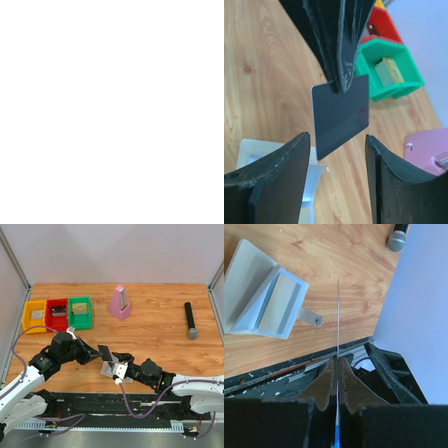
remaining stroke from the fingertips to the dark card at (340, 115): 2.2 cm
